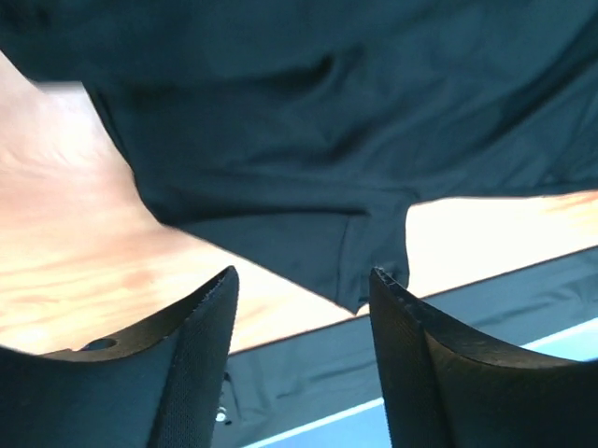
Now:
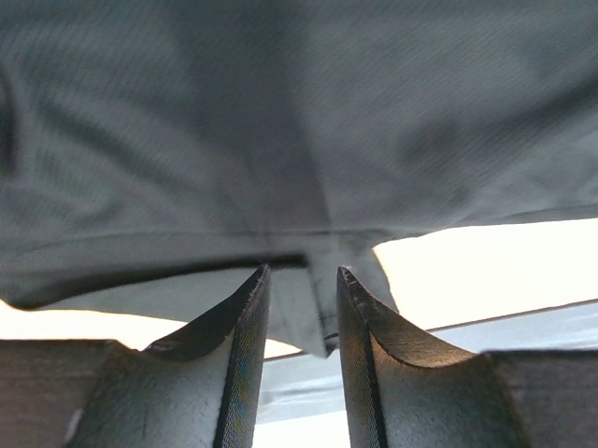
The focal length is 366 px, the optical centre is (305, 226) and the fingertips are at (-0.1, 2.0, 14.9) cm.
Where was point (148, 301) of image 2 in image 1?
[253, 239]
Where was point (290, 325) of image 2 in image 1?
[341, 276]
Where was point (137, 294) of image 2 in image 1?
[251, 230]
